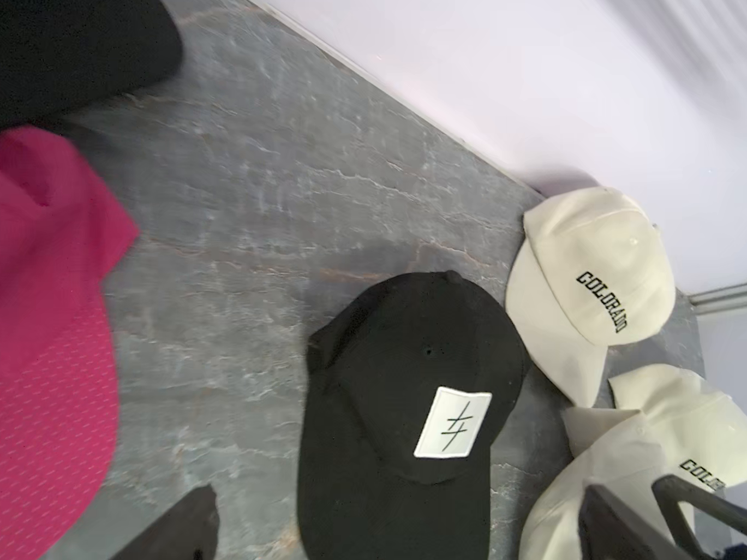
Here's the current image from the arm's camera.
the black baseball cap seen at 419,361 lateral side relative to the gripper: right
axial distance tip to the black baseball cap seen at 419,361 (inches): 5.2
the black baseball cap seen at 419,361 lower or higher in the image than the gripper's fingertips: higher
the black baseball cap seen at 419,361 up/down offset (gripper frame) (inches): down: 2.1
